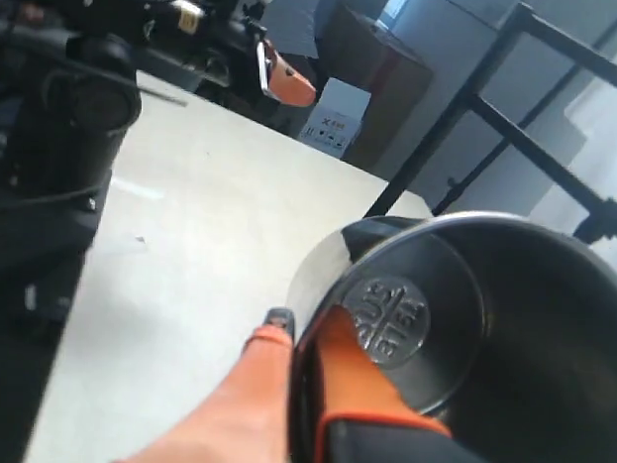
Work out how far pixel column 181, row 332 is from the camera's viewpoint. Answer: 0.464m.
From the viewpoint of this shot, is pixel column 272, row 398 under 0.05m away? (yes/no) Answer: No.
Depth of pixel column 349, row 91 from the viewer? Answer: 1.638m.
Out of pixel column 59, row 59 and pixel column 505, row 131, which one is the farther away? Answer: Pixel column 59, row 59.
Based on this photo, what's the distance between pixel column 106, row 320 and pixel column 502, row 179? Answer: 0.925m.
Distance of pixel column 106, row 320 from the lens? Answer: 0.430m.
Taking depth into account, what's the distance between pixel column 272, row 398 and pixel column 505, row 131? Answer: 0.300m.
